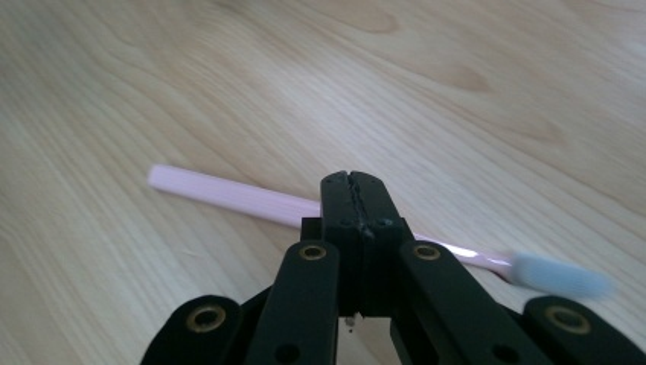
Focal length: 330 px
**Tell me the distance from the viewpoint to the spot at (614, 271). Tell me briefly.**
The depth of the spot at (614, 271) is 11.9 centimeters.

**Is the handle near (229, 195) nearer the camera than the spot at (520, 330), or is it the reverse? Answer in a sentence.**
Between the handle near (229, 195) and the spot at (520, 330), the one that comes first in depth is the spot at (520, 330).

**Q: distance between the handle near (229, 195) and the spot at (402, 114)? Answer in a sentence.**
Going straight from the handle near (229, 195) to the spot at (402, 114) covers 8.7 centimeters.

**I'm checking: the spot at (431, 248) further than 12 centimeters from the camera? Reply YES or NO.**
NO

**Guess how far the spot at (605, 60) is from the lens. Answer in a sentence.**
From where the picture was taken, the spot at (605, 60) is about 13.5 centimeters away.

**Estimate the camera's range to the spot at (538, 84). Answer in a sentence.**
The z-distance from the camera to the spot at (538, 84) is 13.8 centimeters.

